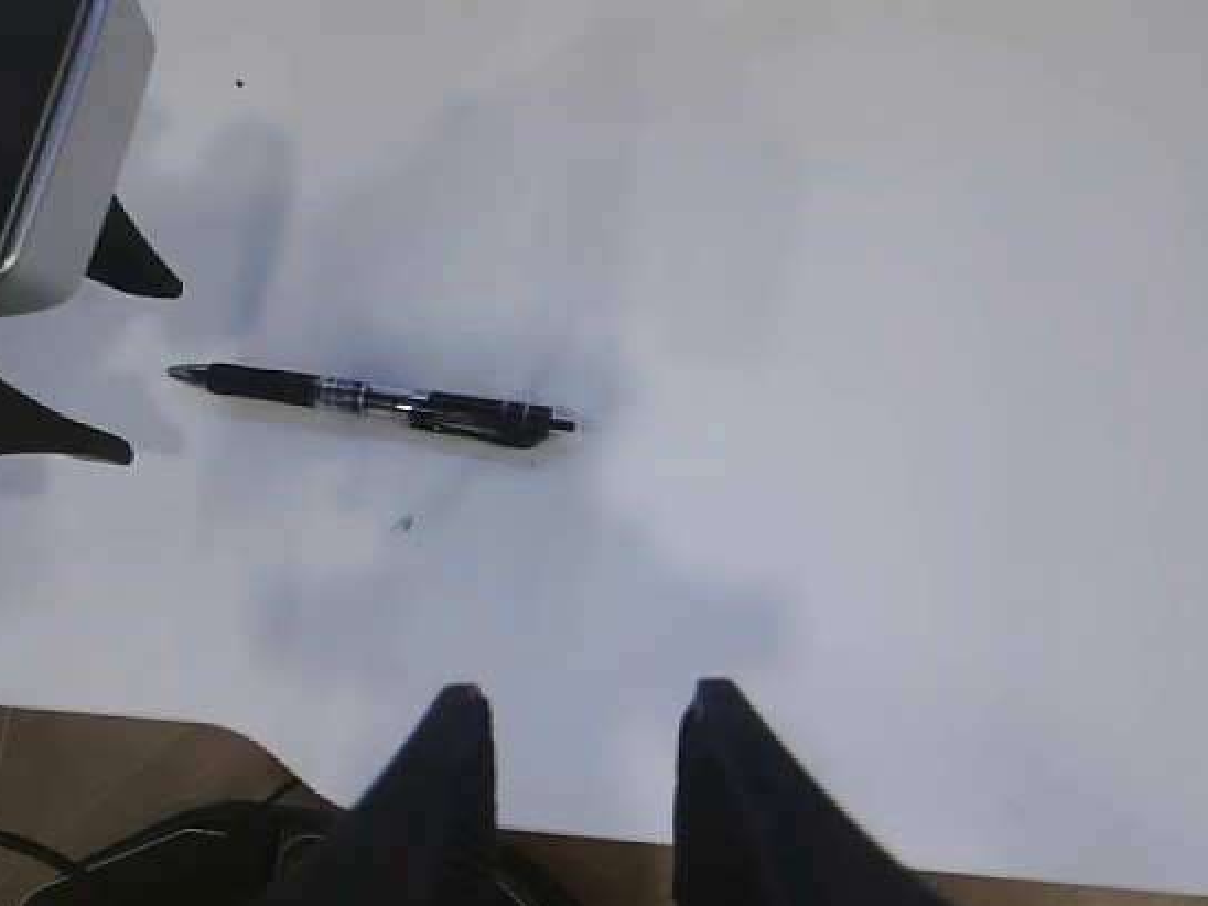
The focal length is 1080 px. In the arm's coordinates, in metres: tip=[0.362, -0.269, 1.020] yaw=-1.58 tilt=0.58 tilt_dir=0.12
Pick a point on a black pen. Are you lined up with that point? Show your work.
Black pen: pixel (512, 424)
Going straight down, the gripper lands at: (626, 667)
Gap right in the picture ≈ -0.038 m
Gap up in the picture ≈ 0.084 m
Picture right, in the arm's axes = (cos(yaw), sin(yaw)) = (cos(-1.58), sin(-1.58)) = (-0.009, -1.000)
Picture up, in the arm's axes = (-sin(yaw), cos(yaw)) = (1.000, -0.009)
Move = gap right × picture right + gap up × picture up = -0.038 × (-0.009, -1.000) + 0.084 × (1.000, -0.009) = (0.084, 0.037) m
Target = tip + move = (0.362, -0.269) + (0.084, 0.037) = (0.446, -0.232) m
Distance to move = √(0.084² + 0.037²) = 0.092 m
Lined up (within 0.02 m)? 0.092 ≥ 0.02, so no
